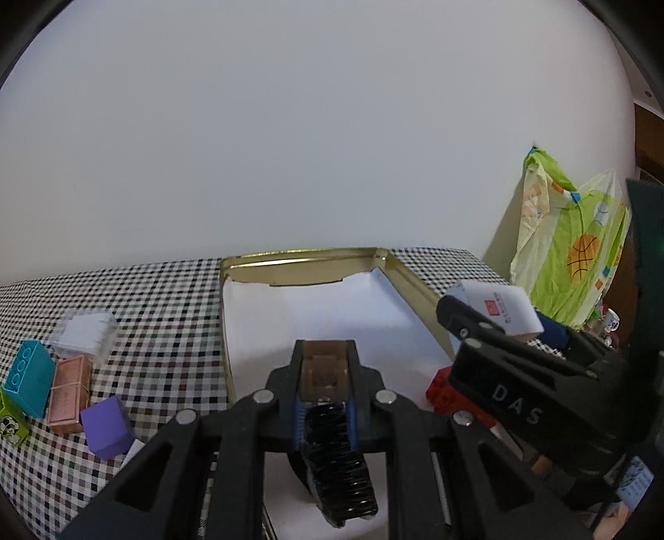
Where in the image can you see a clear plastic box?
[85,334]

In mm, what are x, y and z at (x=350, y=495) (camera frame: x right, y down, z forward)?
(11, 97, 86)

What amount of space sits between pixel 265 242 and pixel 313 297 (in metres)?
0.132

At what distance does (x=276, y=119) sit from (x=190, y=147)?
0.112 m

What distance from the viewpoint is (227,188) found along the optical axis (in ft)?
0.977

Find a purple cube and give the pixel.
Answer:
[107, 425]

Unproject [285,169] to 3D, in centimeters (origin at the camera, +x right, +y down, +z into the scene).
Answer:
(-5.3, -14.7, 30.8)

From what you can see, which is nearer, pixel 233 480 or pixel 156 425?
pixel 233 480

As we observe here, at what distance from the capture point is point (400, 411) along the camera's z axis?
70mm

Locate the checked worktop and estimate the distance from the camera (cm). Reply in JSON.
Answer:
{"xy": [166, 300], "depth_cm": 25.2}

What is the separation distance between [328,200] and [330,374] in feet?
0.975

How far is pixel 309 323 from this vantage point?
248 mm

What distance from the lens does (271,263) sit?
0.271 meters

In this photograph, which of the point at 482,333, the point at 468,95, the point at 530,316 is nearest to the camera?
the point at 482,333

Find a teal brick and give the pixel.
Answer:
(29, 376)

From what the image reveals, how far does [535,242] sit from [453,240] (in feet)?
0.762

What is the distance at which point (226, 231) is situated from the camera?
332 millimetres

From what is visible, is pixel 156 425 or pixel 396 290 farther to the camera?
pixel 396 290

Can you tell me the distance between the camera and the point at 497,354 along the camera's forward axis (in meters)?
0.082

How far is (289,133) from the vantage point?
27.9 centimetres

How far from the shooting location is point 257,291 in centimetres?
26.6

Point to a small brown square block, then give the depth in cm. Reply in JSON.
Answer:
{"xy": [323, 371], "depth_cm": 10.2}
